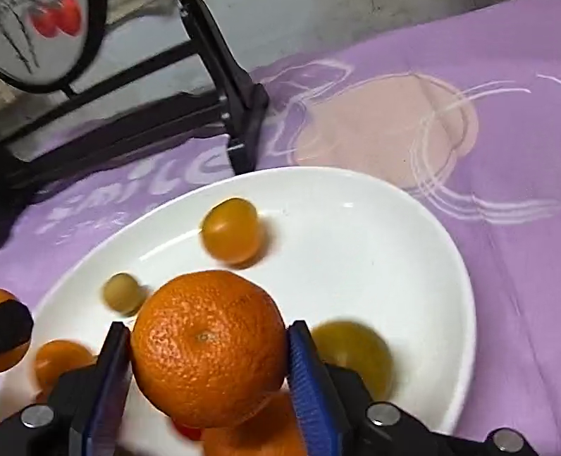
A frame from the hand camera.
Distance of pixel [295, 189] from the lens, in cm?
27.2 cm
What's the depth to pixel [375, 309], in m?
0.203 m
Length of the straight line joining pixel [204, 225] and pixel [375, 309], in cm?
11.4 cm
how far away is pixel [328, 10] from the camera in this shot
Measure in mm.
914 mm
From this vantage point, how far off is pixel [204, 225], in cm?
25.7 cm
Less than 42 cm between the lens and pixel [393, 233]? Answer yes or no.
yes
